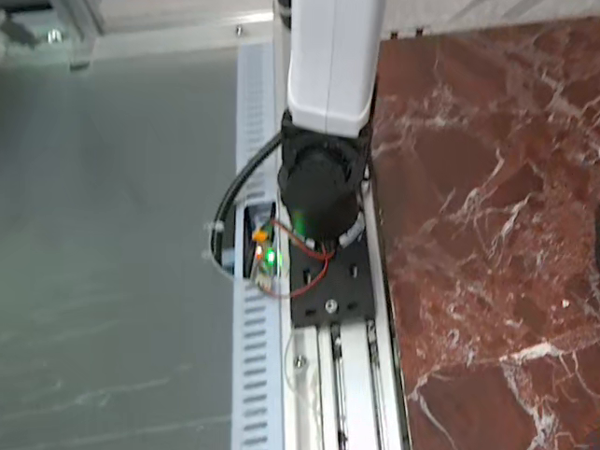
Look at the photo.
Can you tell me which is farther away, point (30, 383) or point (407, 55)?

Point (407, 55)

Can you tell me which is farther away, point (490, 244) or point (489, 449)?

Point (490, 244)

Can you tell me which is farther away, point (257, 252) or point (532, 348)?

Point (257, 252)

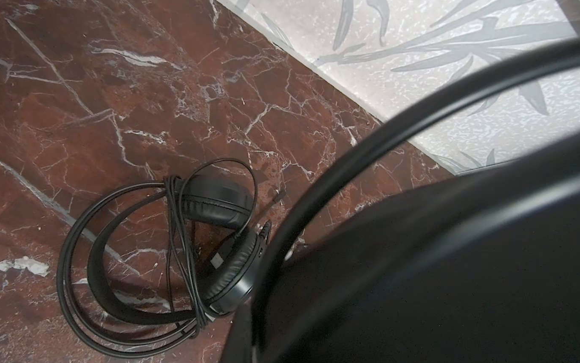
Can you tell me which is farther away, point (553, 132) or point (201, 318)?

Point (553, 132)

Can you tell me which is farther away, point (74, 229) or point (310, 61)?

Point (310, 61)

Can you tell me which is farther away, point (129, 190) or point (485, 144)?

Point (485, 144)

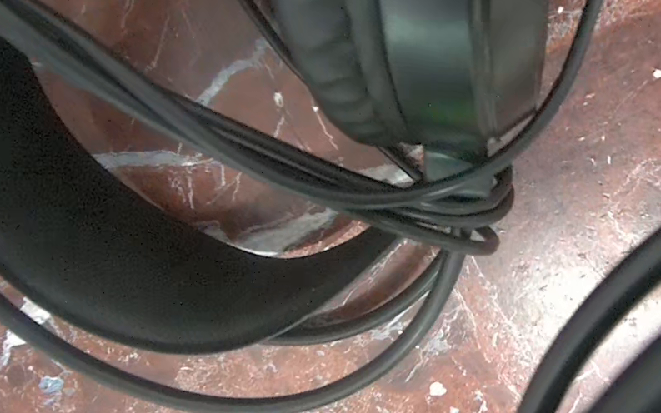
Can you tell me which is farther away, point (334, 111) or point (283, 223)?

Point (283, 223)

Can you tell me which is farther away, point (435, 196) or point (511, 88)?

Point (435, 196)

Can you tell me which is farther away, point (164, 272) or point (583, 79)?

Point (164, 272)

